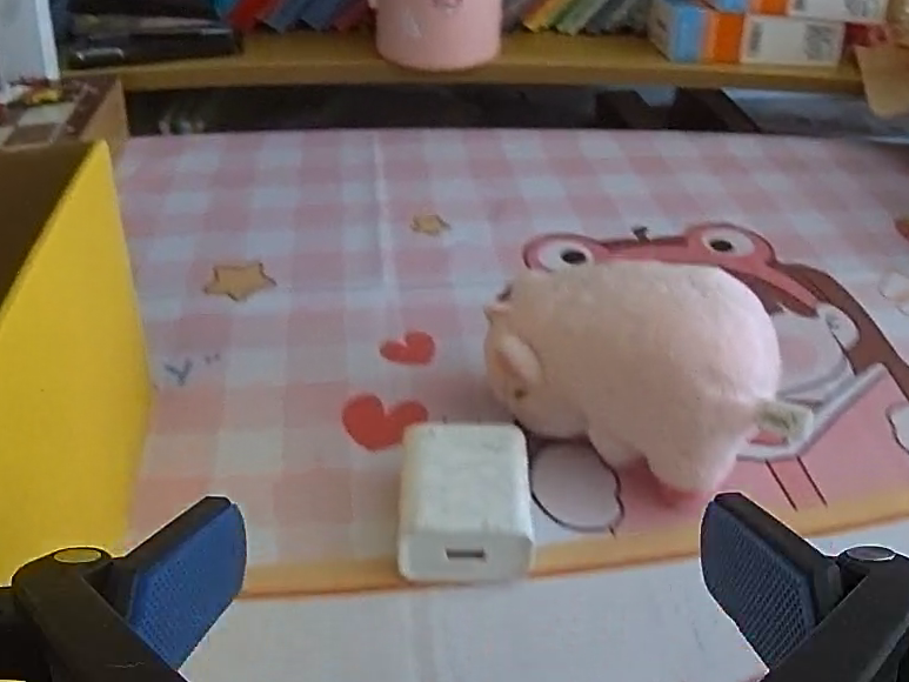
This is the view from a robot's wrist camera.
Q: Which direction, right or left, must x grow across the image so that the white charger gets a larger x than the plush pig?
A: left
Q: Starting at the middle of the photo, does the path to the plush pig head towards or away from the left border?
A: away from
